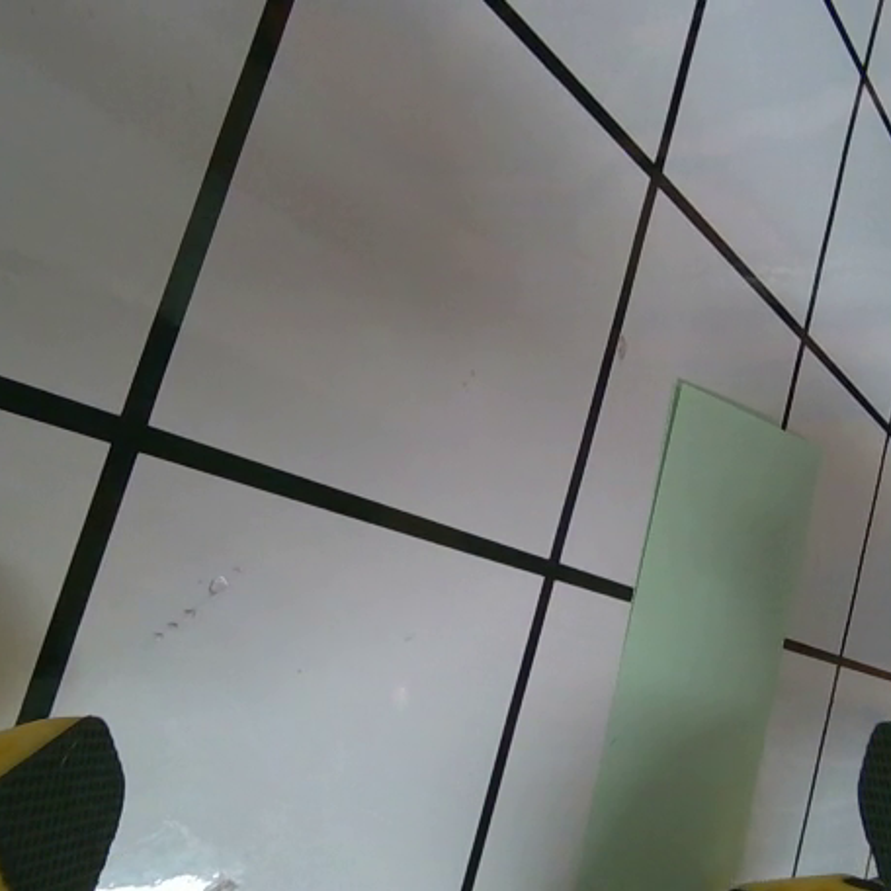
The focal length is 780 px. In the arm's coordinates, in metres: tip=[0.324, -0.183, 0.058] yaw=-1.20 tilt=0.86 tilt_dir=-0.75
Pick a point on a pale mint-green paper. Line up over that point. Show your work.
Pale mint-green paper: pixel (723, 551)
Spot straight below the gripper: (271, 654)
Offset right in the image ≈ 0.153 m
Offset up in the image ≈ -0.007 m (measured in the arm's xy plane; from this camera angle, the point appears above the landing spot)
Image right, in the arm's axes = (cos(yaw), sin(yaw)) = (cos(-1.20), sin(-1.20)) = (0.362, -0.932)
Image up, in the arm's axes = (-sin(yaw), cos(yaw)) = (0.932, 0.362)
Move = offset right * image right + offset up * image up = 0.153 * (0.362, -0.932) + (-0.007) * (0.932, 0.362) = (0.049, -0.145) m
Target = tip + move = (0.324, -0.183) + (0.049, -0.145) = (0.373, -0.328) m
Length of the move = sqrt(0.049^2 + (-0.145)^2) = 0.153 m
Lined up to begin with (within 0.02 m)? 0.153 >= 0.02, so no
